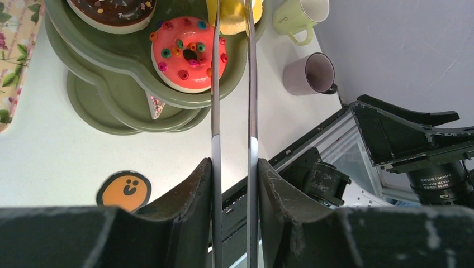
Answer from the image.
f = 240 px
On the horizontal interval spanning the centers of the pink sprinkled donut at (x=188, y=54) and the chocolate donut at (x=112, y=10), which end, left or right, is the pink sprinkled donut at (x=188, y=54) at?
right
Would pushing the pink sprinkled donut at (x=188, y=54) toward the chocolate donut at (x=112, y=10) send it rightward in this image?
no
